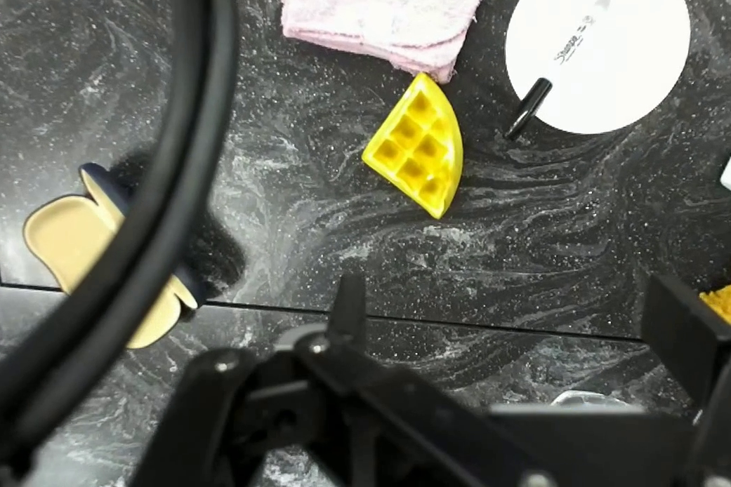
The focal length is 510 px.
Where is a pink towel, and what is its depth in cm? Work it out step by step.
Pixel: (397, 21)
Edge pixels: (284, 32), (465, 32)
Apparent size = 465 - 284 = 181 px
Actual size: about 13.7 cm
Distance from the camera = focal length * actual size / apparent size = 510 * 13.7 / 181 = 38.6 cm
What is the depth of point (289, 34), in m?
0.396
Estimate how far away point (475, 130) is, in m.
0.418
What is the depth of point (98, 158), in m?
0.470
